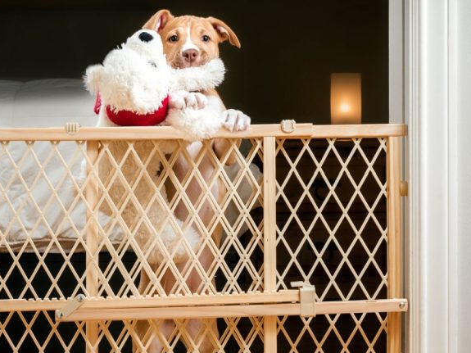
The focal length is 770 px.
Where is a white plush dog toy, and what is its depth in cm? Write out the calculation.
Location: (138, 160)
Endpoints: (147, 29), (151, 263)
Size in the image = sqrt((151 - 147)^2 + (263 - 29)^2) = 234 px
Physical size ≈ 38.0 cm
Distance = focal length * physical size / size in the image = 770 * 38.0 / 234 = 125.0 cm
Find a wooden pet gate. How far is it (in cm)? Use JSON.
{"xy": [181, 300], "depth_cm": 124.2}
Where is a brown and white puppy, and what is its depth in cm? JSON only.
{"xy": [187, 54], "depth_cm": 126.0}
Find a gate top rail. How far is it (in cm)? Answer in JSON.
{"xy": [174, 133], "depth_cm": 122.7}
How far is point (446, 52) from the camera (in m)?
1.24
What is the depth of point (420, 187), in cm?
124.3
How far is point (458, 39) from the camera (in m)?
1.26
